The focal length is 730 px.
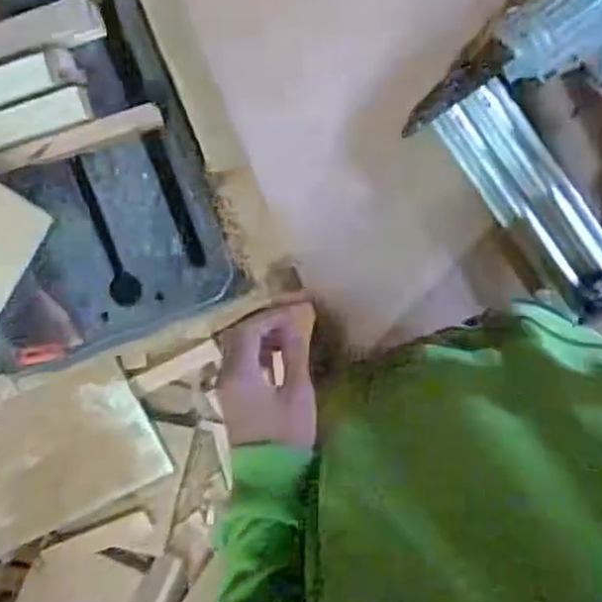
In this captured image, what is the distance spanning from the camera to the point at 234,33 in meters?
0.59

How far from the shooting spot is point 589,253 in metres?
0.55

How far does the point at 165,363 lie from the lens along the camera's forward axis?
1.34m

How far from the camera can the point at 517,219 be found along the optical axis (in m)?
0.56

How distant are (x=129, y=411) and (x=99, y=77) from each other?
82.4 centimetres

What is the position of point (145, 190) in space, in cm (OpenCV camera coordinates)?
(-13.5, -9.8, 63.6)

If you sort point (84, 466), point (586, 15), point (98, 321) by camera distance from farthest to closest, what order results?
1. point (84, 466)
2. point (98, 321)
3. point (586, 15)

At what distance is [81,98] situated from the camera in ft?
1.99

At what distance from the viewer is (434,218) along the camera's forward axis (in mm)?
594

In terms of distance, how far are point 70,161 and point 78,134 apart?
0.03m

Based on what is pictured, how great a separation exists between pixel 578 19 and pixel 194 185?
333 mm

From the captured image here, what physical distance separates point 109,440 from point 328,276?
863mm

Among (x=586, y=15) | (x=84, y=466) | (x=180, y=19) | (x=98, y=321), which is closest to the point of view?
(x=586, y=15)

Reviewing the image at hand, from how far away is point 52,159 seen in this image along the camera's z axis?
625 millimetres

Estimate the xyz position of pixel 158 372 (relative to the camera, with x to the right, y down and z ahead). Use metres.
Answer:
(-0.254, 0.124, 1.343)

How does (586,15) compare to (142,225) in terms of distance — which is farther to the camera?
(142,225)

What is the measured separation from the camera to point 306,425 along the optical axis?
0.56 metres

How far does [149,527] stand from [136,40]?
3.189ft

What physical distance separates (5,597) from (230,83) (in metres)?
1.13

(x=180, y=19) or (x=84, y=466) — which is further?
(x=84, y=466)

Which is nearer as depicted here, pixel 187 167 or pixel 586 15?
pixel 586 15

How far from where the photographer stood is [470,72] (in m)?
0.54

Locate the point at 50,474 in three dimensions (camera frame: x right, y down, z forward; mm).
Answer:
(-452, 308, 1370)
